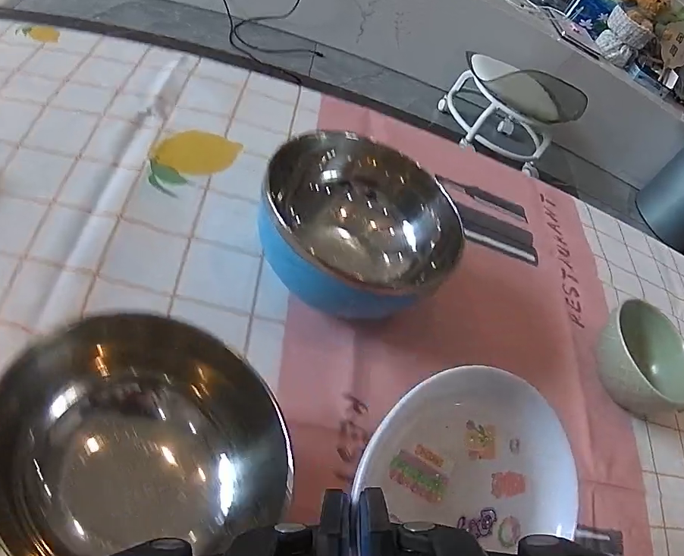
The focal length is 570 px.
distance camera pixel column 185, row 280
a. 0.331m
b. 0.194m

a.

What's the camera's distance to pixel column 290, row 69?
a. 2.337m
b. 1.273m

b.

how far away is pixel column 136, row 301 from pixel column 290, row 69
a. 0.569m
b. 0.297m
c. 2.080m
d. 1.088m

d.

